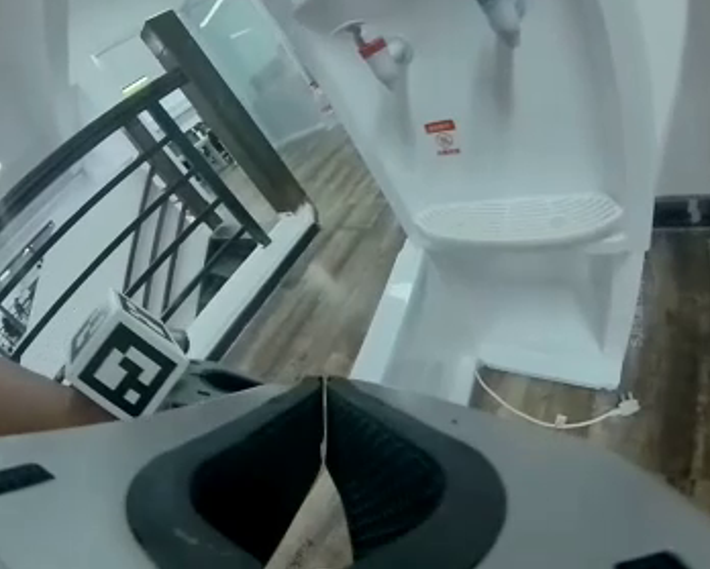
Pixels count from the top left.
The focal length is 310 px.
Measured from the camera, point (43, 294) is 1676 mm away.
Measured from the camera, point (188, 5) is 2418 mm away.
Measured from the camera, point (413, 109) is 288 mm away.
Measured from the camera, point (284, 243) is 1452 mm away.
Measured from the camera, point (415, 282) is 493 mm away.
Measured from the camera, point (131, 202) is 2104 mm away.
